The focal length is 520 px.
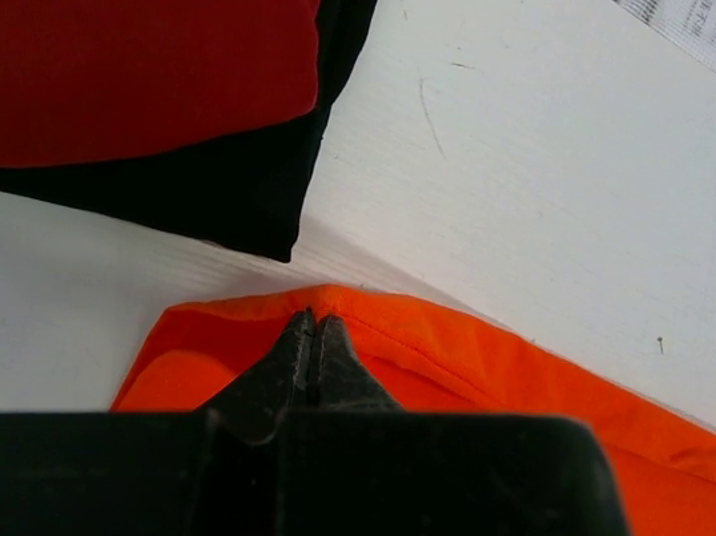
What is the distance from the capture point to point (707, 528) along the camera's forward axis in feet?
1.04

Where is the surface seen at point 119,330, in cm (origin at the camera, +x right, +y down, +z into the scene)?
(-9.6, 2.5, 20.6)

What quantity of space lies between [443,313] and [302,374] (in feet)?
0.52

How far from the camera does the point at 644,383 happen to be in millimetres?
303

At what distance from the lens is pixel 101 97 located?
0.490 ft

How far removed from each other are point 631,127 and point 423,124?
0.434ft

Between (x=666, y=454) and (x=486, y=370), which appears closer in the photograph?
(x=486, y=370)

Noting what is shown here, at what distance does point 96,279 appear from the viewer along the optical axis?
0.20 metres

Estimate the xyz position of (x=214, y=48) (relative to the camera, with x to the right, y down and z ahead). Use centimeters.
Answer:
(-4.4, -6.7, 15.7)

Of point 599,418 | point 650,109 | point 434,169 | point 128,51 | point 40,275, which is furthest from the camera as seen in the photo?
point 650,109

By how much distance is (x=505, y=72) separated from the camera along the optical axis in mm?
272

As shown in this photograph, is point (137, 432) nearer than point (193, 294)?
Yes

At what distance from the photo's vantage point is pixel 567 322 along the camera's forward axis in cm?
28.4

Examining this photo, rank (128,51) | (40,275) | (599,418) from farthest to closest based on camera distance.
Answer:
(599,418), (40,275), (128,51)

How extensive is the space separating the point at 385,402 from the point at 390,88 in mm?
196

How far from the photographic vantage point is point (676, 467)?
0.31 meters

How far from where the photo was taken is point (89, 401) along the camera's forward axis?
202 mm

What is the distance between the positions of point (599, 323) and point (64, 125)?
27.1 cm

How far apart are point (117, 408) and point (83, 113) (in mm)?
116

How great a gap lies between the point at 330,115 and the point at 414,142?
0.04 metres

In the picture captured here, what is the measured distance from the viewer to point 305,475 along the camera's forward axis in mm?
34

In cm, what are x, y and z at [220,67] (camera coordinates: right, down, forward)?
(-4.3, -6.2, 15.9)
